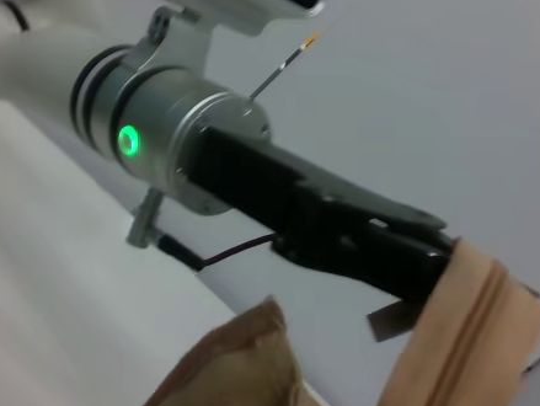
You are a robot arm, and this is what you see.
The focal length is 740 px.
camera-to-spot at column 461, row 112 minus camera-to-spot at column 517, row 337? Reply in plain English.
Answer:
The front-to-back separation from the spot at column 517, row 337 back to the spot at column 461, row 112 is 49.8 cm.
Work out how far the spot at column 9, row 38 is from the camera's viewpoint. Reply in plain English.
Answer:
The camera is separated from the spot at column 9, row 38 by 37.8 cm.
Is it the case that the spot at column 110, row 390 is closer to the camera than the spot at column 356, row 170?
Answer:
Yes.
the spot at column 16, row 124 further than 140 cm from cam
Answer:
No.
